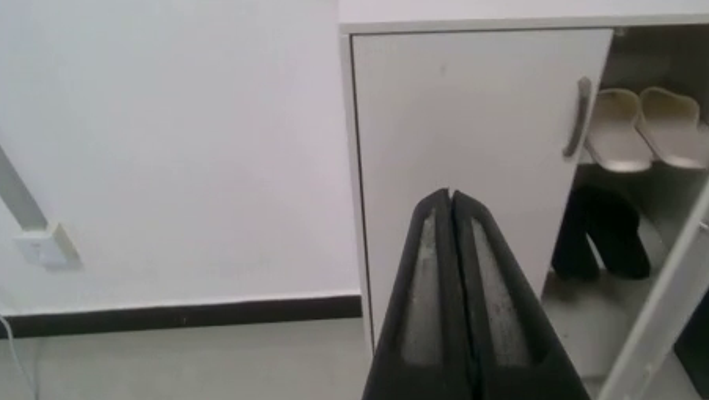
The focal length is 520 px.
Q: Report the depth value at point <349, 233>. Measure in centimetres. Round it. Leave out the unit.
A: 111
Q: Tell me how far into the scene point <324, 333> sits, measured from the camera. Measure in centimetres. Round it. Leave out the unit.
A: 125
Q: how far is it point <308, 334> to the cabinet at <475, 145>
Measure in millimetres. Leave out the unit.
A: 802
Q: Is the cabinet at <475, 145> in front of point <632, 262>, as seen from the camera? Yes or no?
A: Yes.
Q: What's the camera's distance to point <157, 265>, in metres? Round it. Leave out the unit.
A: 1.16
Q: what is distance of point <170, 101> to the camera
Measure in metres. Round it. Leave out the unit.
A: 0.91
